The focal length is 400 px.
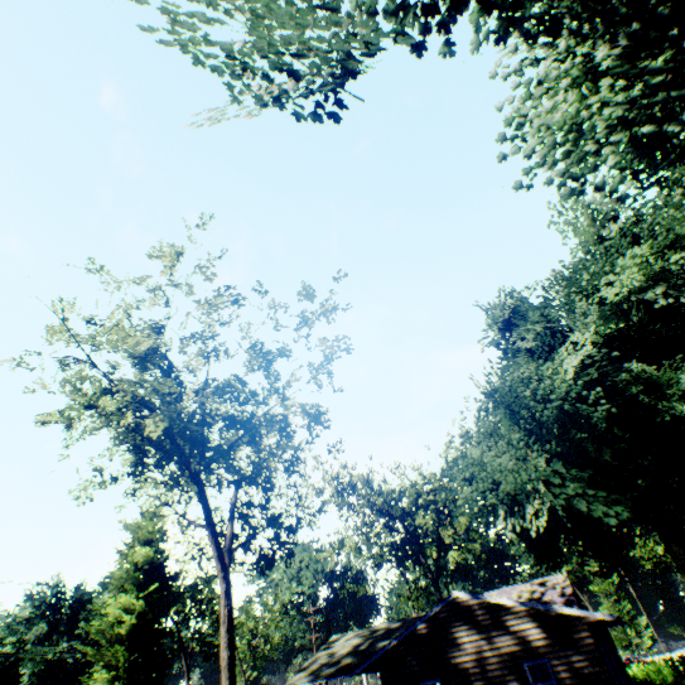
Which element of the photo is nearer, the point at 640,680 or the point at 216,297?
the point at 216,297

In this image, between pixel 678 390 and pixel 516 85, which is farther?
pixel 678 390

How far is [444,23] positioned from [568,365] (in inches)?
711

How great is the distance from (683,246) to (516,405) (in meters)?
14.3

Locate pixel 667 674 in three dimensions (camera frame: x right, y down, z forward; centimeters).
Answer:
(2558, 2615, 3132)

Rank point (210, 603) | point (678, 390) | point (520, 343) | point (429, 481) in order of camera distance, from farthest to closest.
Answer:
point (210, 603) > point (429, 481) > point (520, 343) > point (678, 390)

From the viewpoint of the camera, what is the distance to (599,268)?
23419 millimetres

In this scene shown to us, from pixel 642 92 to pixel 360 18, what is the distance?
5.97 m

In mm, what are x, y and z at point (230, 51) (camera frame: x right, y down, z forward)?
(-2291, -5918, 8304)

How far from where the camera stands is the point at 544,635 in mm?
17707

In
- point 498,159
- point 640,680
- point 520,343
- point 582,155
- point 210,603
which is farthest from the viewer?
point 210,603

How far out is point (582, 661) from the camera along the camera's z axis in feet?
54.7

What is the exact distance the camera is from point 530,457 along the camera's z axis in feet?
85.5

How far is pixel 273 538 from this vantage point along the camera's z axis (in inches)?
907

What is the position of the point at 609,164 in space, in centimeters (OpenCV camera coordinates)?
(602, -399, 912)

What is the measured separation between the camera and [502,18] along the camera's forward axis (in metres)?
7.39

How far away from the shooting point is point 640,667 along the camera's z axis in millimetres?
32412

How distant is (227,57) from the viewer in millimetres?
7943

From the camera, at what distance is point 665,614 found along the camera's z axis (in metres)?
78.9

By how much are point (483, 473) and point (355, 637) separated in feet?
42.9

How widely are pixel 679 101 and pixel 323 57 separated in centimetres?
722

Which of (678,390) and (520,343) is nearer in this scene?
(678,390)

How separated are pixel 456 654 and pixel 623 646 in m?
74.5
